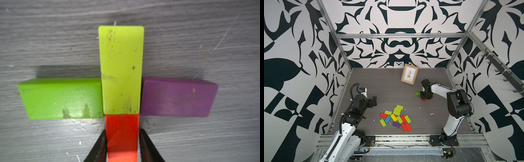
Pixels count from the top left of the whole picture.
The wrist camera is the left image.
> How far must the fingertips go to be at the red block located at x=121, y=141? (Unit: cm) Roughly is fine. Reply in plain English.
Straight-line range from the fingertips to the red block located at x=121, y=141: 2 cm.
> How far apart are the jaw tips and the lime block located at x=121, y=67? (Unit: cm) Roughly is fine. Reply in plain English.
Straight-line range from the fingertips to the lime block located at x=121, y=67: 7 cm.
